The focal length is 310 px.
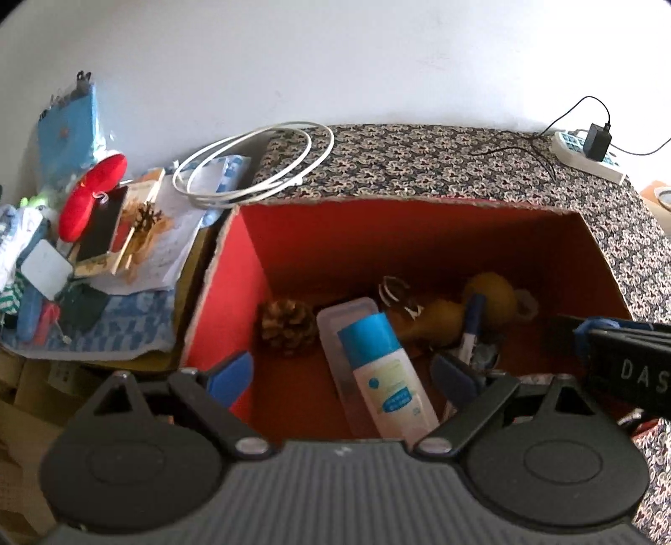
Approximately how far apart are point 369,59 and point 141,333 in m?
0.55

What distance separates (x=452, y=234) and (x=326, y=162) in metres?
0.29

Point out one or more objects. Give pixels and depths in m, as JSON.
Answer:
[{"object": "bottle", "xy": [386, 369], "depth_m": 0.200}]

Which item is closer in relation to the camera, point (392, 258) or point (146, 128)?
point (392, 258)

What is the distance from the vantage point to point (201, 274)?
0.37 m

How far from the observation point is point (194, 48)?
1.311 feet

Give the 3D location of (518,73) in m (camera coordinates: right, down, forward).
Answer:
(0.329, -0.391, 0.431)

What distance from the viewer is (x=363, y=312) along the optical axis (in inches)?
9.44

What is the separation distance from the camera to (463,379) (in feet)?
0.34

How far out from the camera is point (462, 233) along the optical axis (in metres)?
0.24

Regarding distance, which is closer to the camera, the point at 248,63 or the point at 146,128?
the point at 248,63

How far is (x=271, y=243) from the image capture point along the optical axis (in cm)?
25.4

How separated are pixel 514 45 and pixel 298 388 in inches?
25.28

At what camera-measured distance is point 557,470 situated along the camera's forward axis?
0.04m

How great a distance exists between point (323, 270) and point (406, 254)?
7.5cm

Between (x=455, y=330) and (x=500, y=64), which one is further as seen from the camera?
(x=500, y=64)

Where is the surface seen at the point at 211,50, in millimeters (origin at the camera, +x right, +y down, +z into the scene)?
(-240, -411, 412)

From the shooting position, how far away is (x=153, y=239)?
1.309 feet
